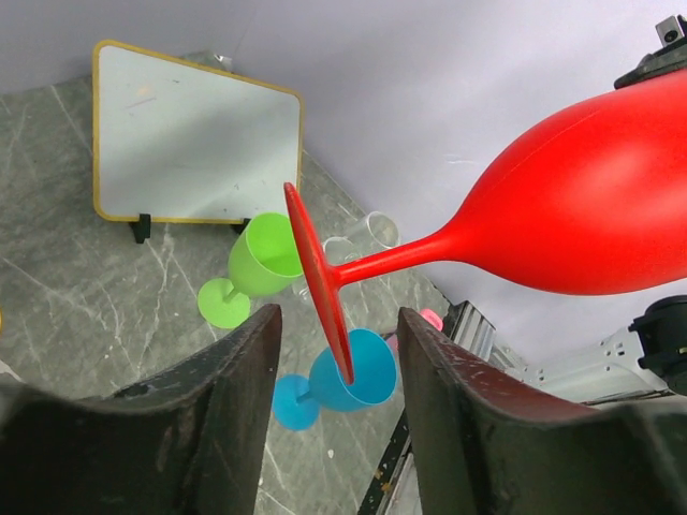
I'm checking: the spot at (x=660, y=82) further than 30 cm from the camera?
a. No
b. Yes
Answer: a
I'm checking: the spot at (x=565, y=374) further than 90 cm from the camera?
a. No
b. Yes
Answer: a
I'm checking: the spot at (x=90, y=100) further than 100 cm from the camera?
a. Yes
b. No
Answer: b
I'm checking: the spot at (x=583, y=141) further than 32 cm from the camera?
a. No
b. Yes
Answer: a
I'm checking: the spot at (x=192, y=495) further than 15 cm from the camera?
a. No
b. Yes
Answer: a
I'm checking: the spot at (x=668, y=132) further than 7.1 cm from the camera?
a. Yes
b. No
Answer: a
